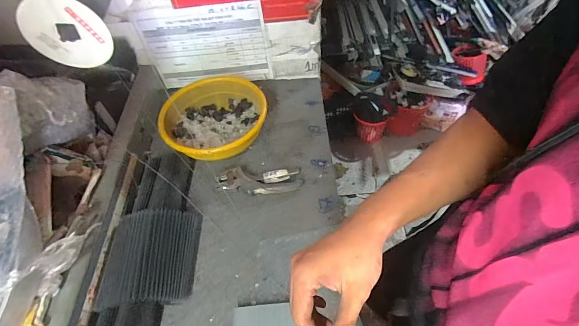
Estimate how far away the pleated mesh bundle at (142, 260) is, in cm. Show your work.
Edges: (95, 310), (201, 216)
Physical size across the line of sight ≈ 24.3 cm
Apparent size = √((201 − 95)² + (310 − 216)²) = 142 px
Focal length ≈ 320 px
Depth = focal length × physical size / apparent size = 320 × 24.3 / 142 = 54.8 cm
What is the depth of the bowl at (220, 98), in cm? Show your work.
Edges: (157, 118), (266, 118)
Physical size across the line of sight ≈ 25.1 cm
Apparent size = 266 − 157 = 109 px
Depth = focal length × physical size / apparent size = 320 × 25.1 / 109 = 73.7 cm
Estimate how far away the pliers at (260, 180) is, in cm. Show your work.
Edges: (215, 178), (303, 182)
Physical size across the line of sight ≈ 18.3 cm
Apparent size = √((303 − 215)² + (182 − 178)²) = 88 px
Depth = focal length × physical size / apparent size = 320 × 18.3 / 88 = 66.5 cm
